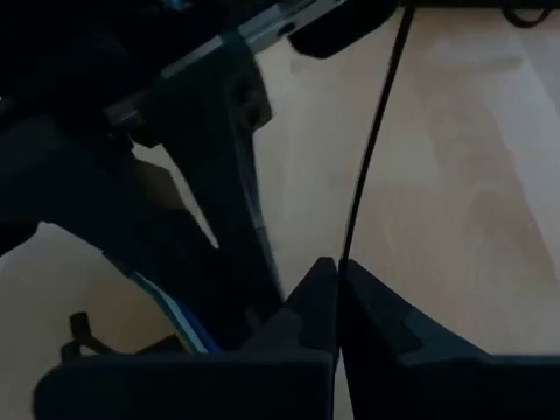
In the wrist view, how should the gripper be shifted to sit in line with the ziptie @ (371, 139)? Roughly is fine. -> 3 centimeters right, 2 centimeters up.
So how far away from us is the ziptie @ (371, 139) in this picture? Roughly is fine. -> 22 centimeters.
